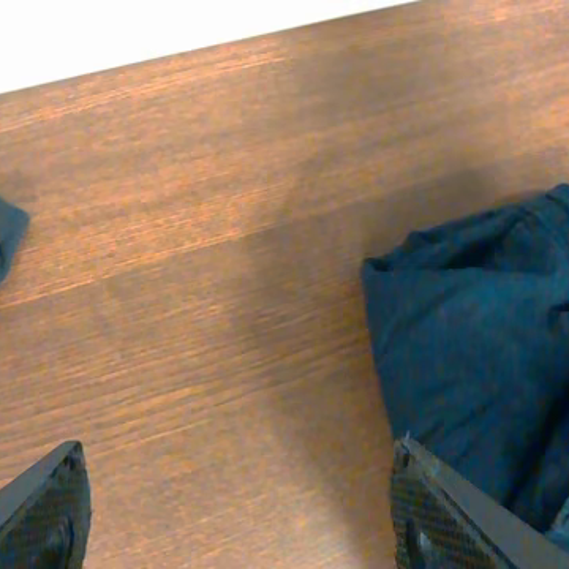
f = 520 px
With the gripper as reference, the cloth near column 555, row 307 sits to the right.
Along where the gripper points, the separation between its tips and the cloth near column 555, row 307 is 5.6 in.
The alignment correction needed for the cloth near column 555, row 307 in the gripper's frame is 5.8 in right and 1.7 in down.
